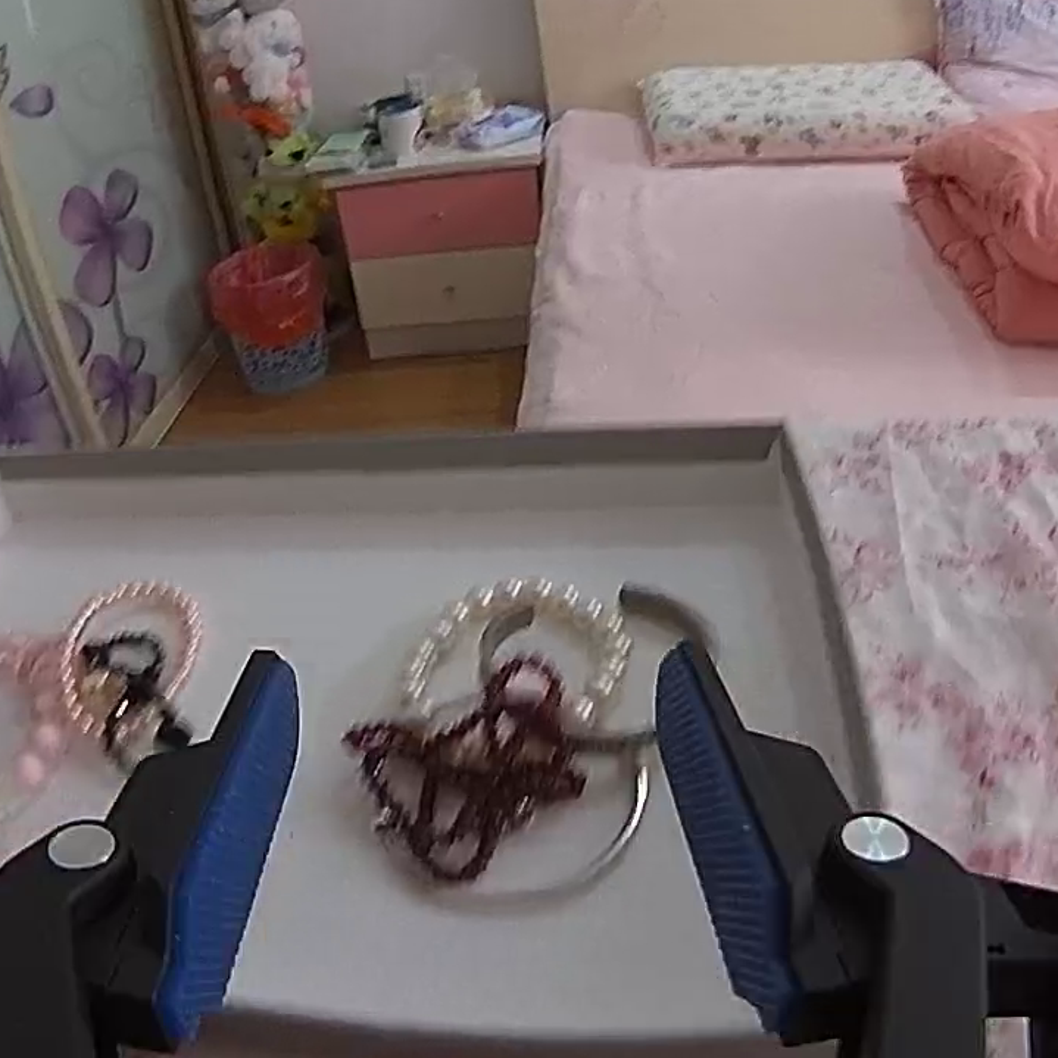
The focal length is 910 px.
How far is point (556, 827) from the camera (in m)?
0.21
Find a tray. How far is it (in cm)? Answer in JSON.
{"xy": [321, 555], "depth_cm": 31.7}
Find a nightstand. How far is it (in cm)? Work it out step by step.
Location: (436, 230)
Edge pixels: (433, 149), (449, 352)
Size in the image = √((449 − 433)² + (352 − 149)²) = 204 px
Physical size ≈ 45.4 cm
Depth = focal length × physical size / size in the image = 910 × 45.4 / 204 = 202.5 cm
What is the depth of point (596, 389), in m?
1.00
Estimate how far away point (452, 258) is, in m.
1.92
